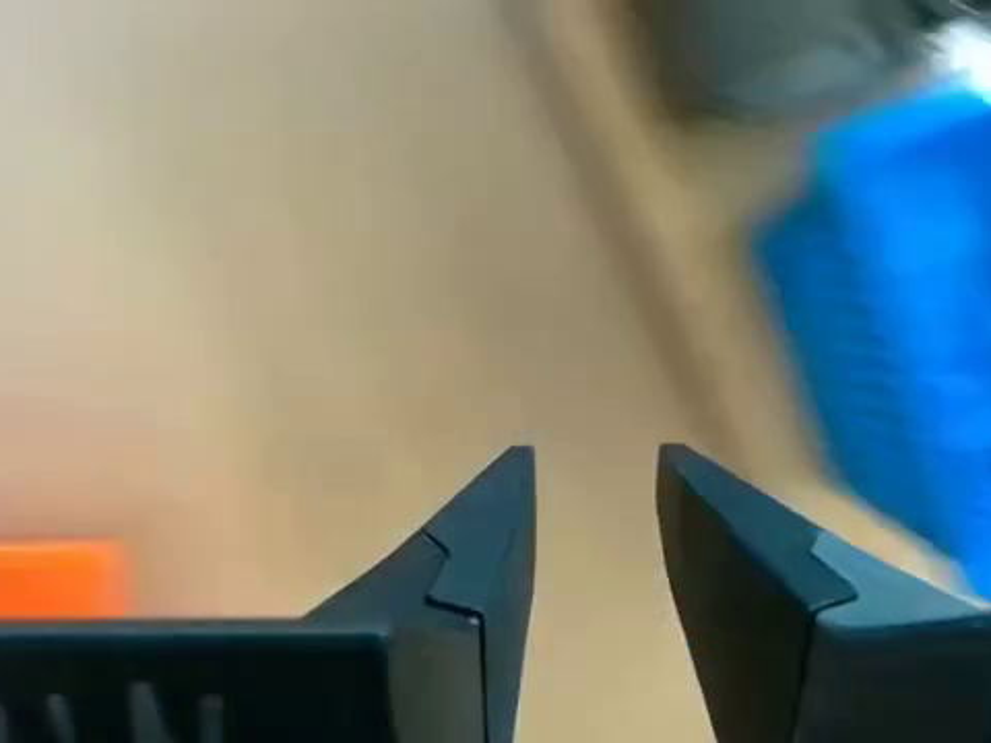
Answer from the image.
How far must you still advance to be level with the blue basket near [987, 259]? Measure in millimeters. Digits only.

146

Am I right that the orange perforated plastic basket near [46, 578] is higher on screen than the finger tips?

no

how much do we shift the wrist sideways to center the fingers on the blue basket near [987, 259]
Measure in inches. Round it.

right by 6

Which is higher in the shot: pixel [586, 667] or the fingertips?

the fingertips

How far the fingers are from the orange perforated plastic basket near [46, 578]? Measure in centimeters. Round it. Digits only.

18

